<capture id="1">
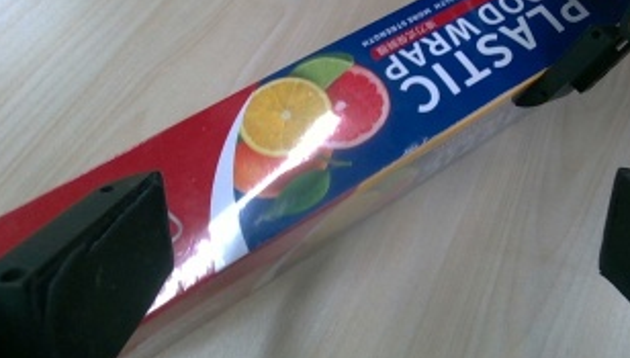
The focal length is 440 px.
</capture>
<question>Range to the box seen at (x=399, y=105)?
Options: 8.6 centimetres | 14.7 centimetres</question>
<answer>14.7 centimetres</answer>
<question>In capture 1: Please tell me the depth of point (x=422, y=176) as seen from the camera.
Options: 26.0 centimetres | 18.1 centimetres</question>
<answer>18.1 centimetres</answer>
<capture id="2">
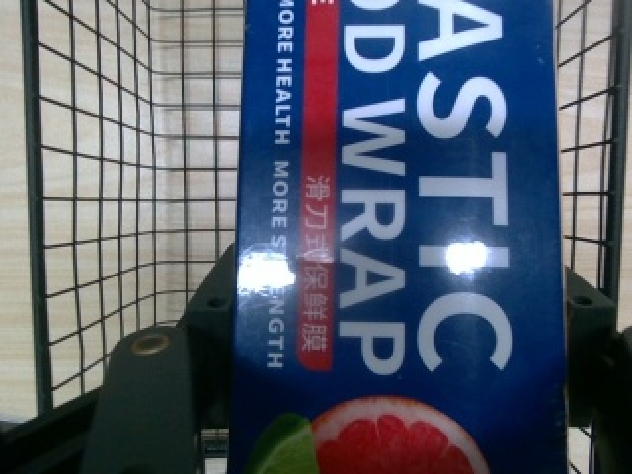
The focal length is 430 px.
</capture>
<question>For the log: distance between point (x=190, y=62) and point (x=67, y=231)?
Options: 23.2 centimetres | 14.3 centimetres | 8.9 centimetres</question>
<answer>8.9 centimetres</answer>
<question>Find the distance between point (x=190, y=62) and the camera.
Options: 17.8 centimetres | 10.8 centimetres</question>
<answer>17.8 centimetres</answer>
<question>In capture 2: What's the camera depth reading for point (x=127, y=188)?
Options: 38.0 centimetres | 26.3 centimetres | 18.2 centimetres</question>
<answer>18.2 centimetres</answer>
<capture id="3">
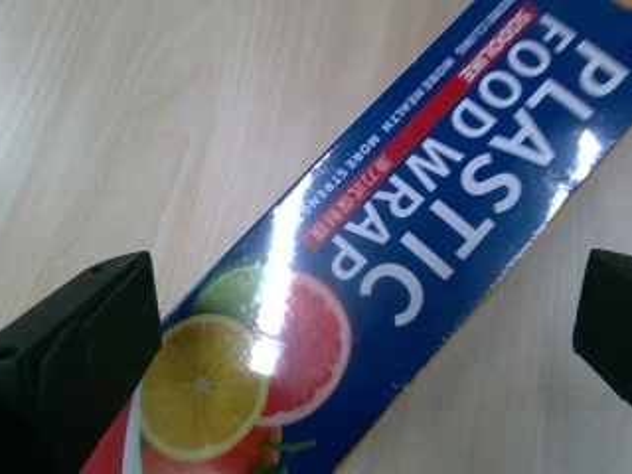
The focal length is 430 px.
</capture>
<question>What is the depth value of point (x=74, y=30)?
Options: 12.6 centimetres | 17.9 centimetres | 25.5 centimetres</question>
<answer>17.9 centimetres</answer>
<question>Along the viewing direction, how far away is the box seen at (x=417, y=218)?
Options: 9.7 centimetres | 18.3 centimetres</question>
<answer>9.7 centimetres</answer>
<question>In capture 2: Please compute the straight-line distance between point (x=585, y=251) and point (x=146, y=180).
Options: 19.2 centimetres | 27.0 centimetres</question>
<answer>19.2 centimetres</answer>
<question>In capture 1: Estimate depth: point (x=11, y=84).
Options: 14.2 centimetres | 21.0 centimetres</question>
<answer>21.0 centimetres</answer>
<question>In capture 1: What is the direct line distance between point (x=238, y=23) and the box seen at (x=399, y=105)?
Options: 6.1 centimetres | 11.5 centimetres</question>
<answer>11.5 centimetres</answer>
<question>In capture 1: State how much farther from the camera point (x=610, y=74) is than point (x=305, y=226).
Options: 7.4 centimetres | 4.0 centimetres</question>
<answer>7.4 centimetres</answer>
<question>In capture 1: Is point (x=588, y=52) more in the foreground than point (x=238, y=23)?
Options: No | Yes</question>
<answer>Yes</answer>
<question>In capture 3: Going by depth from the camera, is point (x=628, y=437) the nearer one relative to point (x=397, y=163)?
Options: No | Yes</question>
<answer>No</answer>
